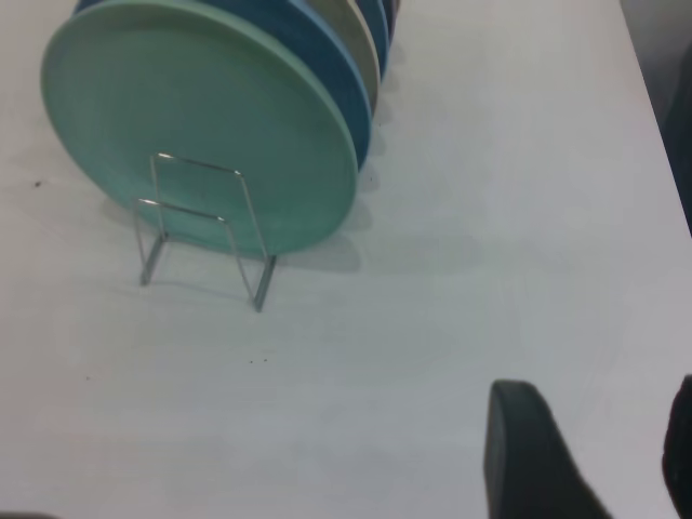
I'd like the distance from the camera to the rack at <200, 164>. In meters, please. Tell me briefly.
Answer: About 0.433 m from the camera.
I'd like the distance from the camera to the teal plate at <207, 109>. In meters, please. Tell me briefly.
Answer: About 0.391 m from the camera.
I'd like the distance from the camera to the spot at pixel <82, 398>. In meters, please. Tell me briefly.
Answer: About 0.429 m from the camera.
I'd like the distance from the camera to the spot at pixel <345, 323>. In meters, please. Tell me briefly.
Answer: About 0.465 m from the camera.
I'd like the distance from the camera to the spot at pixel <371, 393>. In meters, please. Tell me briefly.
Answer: About 0.439 m from the camera.
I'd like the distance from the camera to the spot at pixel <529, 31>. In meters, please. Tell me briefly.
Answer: About 0.633 m from the camera.
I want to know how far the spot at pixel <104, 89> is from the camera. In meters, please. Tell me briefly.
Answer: Depth: 0.397 m.
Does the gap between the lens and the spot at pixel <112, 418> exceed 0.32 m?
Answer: yes
